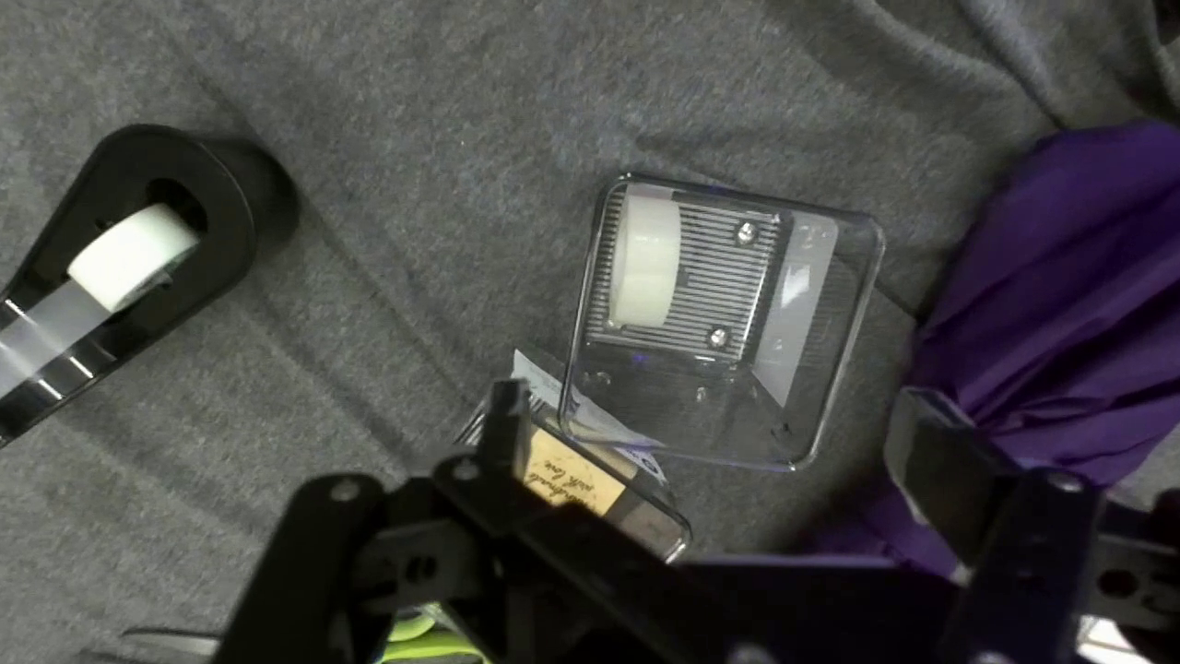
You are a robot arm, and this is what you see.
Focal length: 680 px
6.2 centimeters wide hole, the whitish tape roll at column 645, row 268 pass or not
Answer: yep
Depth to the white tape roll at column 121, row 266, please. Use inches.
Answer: Close to 10.0 inches.
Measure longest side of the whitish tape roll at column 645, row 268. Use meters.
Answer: It measures roughly 0.050 meters.
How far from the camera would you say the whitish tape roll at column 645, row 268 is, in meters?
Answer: Looks like 0.259 meters.
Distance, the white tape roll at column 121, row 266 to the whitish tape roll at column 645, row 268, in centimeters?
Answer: I'd say 19.8 centimeters.
